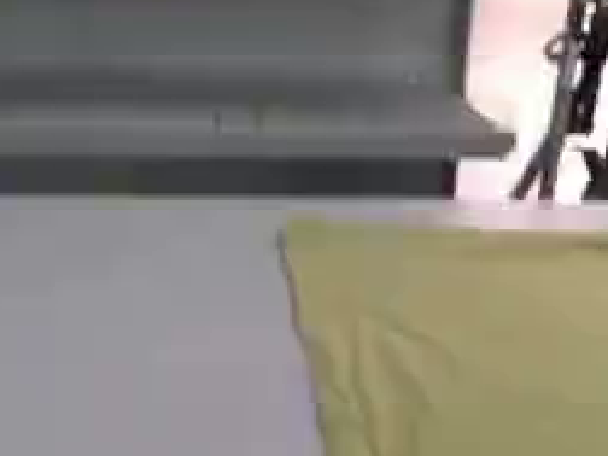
Prompt: Which is closest to the camera between pixel (466, 331) and pixel (433, 112)?
Response: Pixel (466, 331)

Prompt: Give me the direct distance from pixel (54, 203) to pixel (529, 170).
Response: ~1116 millimeters

Prompt: Compute the depth of pixel (54, 203) in camera coordinates.
Response: ~617 millimeters

Prompt: How far from the camera would you say pixel (266, 141) is?
Response: ~1113 millimeters

Prompt: Pixel (56, 406) — depth?
Response: ~359 millimeters

